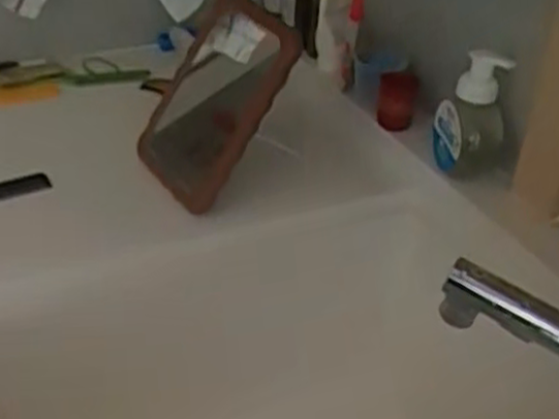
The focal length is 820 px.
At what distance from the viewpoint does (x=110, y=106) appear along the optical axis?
103.3 cm

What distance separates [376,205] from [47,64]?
489 millimetres

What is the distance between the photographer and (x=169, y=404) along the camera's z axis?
2.577 feet

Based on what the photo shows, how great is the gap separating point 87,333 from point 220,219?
17.4cm

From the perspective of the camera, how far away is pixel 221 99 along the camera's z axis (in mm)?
1310

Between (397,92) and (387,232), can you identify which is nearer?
(387,232)

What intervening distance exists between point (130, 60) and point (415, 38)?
0.418m

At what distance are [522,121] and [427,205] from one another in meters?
0.134

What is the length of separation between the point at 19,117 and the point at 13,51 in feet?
0.439

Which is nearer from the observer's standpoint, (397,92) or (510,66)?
(510,66)

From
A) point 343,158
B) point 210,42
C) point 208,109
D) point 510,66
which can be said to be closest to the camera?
point 510,66

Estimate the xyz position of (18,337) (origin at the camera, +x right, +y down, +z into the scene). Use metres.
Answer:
(-0.233, 0.115, 0.737)

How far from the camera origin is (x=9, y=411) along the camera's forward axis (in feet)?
2.432

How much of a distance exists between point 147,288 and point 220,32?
49.5 centimetres

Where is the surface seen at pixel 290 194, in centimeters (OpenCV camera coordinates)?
(1.2, -1.6, 86.9)

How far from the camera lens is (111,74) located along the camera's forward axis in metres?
1.074

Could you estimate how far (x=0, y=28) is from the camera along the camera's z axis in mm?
1030

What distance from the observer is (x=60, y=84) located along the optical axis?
1.071 meters

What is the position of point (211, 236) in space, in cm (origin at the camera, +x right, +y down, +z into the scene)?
(-6.7, 2.7, 81.3)

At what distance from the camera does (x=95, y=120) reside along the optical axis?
40.41 inches

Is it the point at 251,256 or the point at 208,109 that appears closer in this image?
the point at 251,256

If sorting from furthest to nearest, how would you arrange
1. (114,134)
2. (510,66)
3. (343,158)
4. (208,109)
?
(208,109) → (114,134) → (343,158) → (510,66)

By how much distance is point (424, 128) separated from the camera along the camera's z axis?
952 mm
